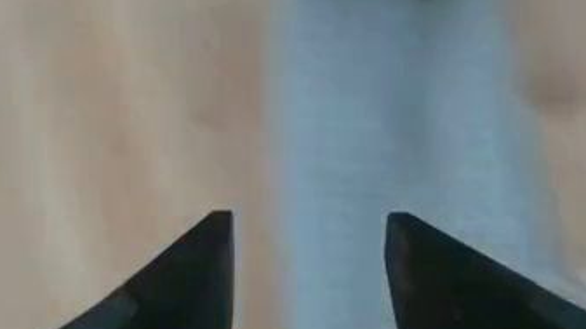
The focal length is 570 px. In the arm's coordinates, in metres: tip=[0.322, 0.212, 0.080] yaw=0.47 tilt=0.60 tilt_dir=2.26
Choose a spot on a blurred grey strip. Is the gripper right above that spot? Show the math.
Blurred grey strip: pixel (383, 157)
Where the gripper would land: (340, 248)
Offset right in the image: about 0.016 m
Offset up in the image: about 0.032 m
Image right, in the arm's axes = (cos(yaw), sin(yaw)) = (cos(0.47), sin(0.47)) = (0.892, 0.453)
Image up, in the arm's axes = (-sin(yaw), cos(yaw)) = (-0.453, 0.892)
Move = offset right * image right + offset up * image up = 0.016 * (0.892, 0.453) + 0.032 * (-0.453, 0.892) = (0.000, 0.036) m
Goal = tip + move = (0.322, 0.212) + (0.000, 0.036) = (0.322, 0.248) m
Length of the move = sqrt(0.000^2 + 0.036^2) = 0.036 m
Lined up (within 0.02 m)? 0.036 >= 0.02, so no
